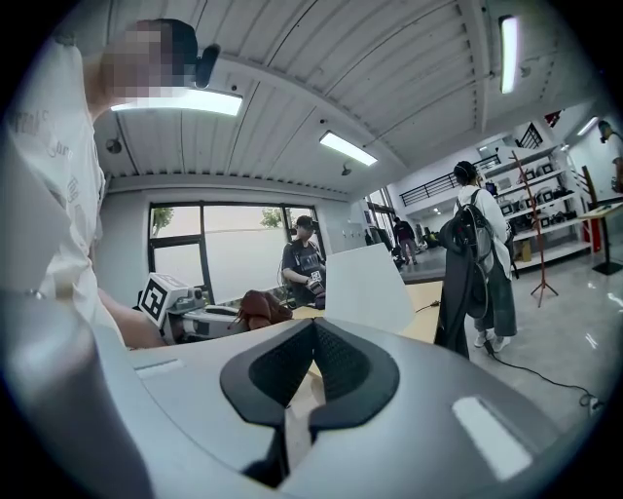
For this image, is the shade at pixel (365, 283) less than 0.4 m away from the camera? Yes
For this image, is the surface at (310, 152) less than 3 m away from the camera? Yes
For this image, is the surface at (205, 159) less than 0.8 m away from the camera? No
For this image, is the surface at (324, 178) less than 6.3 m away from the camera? Yes
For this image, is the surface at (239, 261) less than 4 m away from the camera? Yes
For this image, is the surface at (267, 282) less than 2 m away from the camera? No
